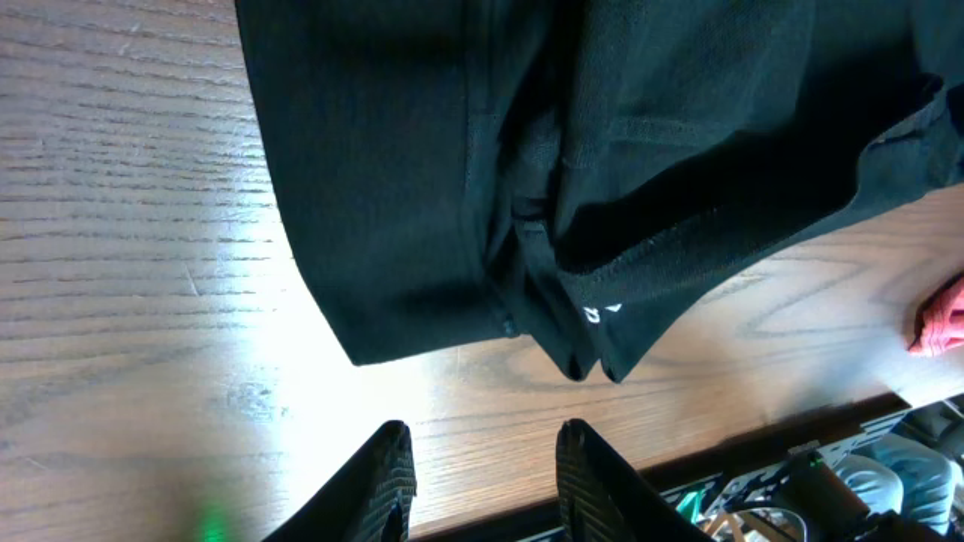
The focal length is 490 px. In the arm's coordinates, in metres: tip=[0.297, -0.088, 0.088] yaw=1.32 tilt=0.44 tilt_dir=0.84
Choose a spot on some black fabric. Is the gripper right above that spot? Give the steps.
Black fabric: pixel (547, 158)
Where the gripper would land: (379, 220)
Gap right in the picture ≈ 0.058 m
Gap up in the picture ≈ 0.014 m
Picture right, in the arm's axes = (cos(yaw), sin(yaw)) = (cos(1.32), sin(1.32)) = (0.248, 0.969)
Picture up, in the arm's axes = (-sin(yaw), cos(yaw)) = (-0.969, 0.248)
Move = gap right * picture right + gap up * picture up = 0.058 * (0.248, 0.969) + 0.014 * (-0.969, 0.248) = (0.001, 0.060) m
Goal = tip + move = (0.297, -0.088) + (0.001, 0.060) = (0.298, -0.028) m
Length of the move = sqrt(0.001^2 + 0.060^2) = 0.060 m
Lined up (within 0.02 m)? 0.060 >= 0.02, so no
